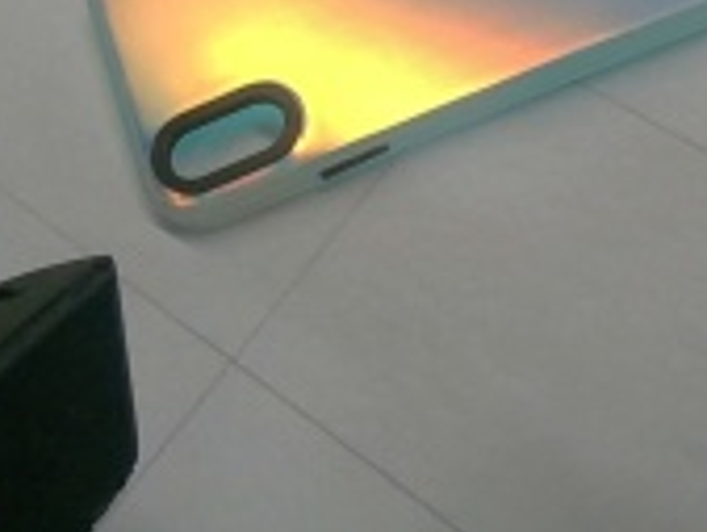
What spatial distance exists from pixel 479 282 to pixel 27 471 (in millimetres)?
119

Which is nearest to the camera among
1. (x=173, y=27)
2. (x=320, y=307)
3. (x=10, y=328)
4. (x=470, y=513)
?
(x=10, y=328)

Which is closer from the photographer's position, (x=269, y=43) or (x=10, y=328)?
(x=10, y=328)

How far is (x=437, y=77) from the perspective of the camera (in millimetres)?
198

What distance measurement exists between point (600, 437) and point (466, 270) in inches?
1.72

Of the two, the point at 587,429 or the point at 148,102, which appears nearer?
the point at 587,429

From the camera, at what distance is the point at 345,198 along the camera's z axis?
7.86 inches

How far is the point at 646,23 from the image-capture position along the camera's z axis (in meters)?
0.19

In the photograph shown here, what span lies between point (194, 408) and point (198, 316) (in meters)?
0.02

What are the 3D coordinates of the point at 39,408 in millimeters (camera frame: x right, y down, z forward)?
(-26, 12, 82)

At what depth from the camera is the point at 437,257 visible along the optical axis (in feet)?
0.62

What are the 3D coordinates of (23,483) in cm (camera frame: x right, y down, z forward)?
(-2.6, 1.8, 7.9)

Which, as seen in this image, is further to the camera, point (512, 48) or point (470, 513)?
point (512, 48)

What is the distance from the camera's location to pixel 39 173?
21.9cm

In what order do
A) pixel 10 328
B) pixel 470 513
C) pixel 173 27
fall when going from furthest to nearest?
pixel 173 27, pixel 470 513, pixel 10 328

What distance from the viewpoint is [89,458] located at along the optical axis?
8.9 cm

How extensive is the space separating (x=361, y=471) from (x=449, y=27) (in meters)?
0.10

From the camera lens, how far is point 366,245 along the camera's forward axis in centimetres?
19.5

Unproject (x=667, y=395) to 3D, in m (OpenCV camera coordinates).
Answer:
(0.061, 0.025, 0.169)

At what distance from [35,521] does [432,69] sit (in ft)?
0.47

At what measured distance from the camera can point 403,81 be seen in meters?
0.20

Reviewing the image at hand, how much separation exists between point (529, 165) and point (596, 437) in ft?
0.20

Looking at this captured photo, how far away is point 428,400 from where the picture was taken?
0.590 feet
